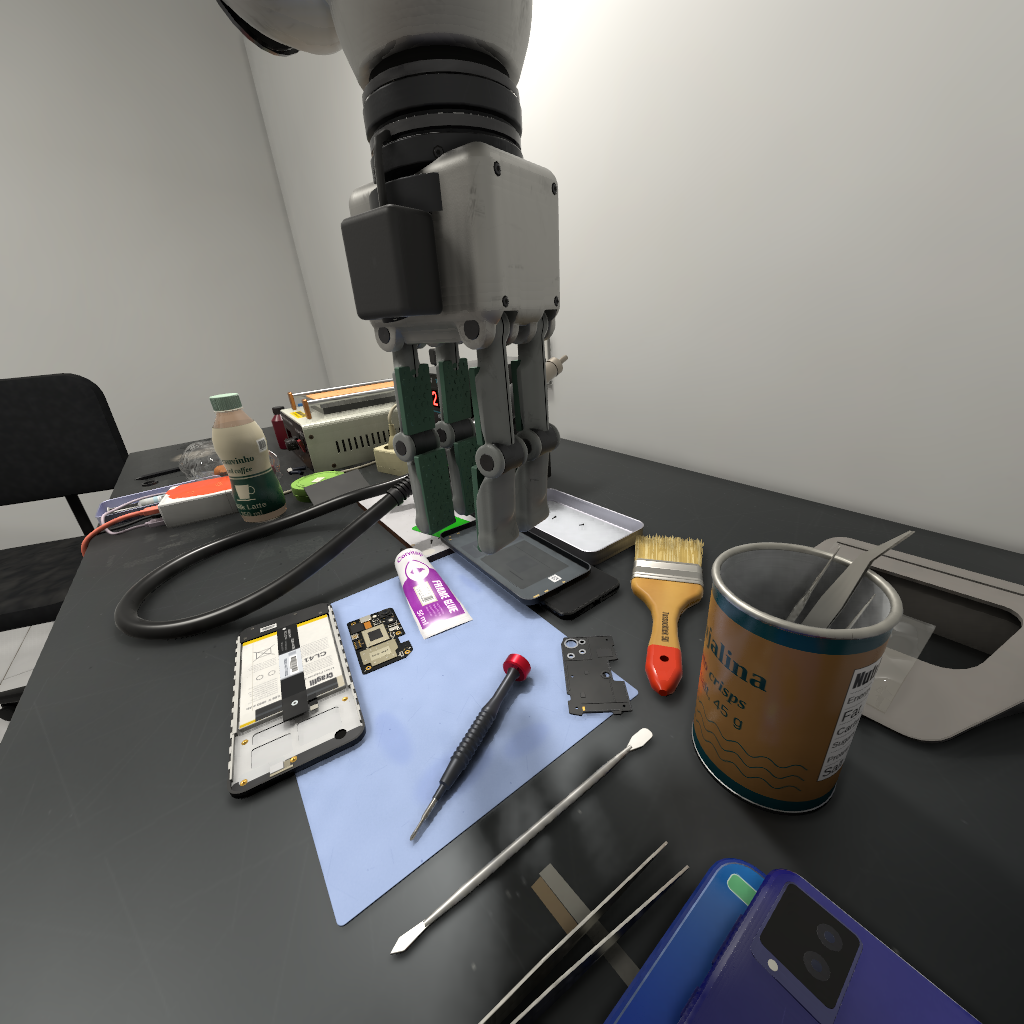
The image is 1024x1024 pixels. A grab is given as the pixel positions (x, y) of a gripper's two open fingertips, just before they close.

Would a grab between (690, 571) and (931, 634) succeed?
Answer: Yes

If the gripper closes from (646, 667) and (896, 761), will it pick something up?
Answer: No

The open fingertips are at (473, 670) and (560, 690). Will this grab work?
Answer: Yes

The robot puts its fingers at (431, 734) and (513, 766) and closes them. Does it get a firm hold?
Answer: Yes

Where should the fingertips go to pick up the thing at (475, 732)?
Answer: [[453, 731], [501, 750]]

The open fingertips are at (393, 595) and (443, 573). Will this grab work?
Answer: Yes

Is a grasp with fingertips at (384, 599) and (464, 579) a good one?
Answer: Yes

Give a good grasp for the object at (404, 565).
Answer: [[394, 602], [456, 581]]

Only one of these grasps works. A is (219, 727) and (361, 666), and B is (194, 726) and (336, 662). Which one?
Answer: A

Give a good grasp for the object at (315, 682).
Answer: [[221, 708], [357, 654]]

